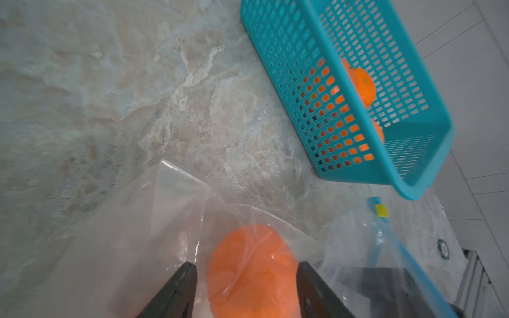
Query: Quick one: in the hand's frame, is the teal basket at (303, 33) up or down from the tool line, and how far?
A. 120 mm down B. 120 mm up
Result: B.
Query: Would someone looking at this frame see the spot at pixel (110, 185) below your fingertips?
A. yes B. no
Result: B.
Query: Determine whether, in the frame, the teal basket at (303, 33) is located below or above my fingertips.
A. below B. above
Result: B.
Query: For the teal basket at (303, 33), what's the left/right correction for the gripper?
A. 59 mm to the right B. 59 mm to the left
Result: A.
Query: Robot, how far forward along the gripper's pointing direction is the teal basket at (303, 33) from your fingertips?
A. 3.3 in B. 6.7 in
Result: B.
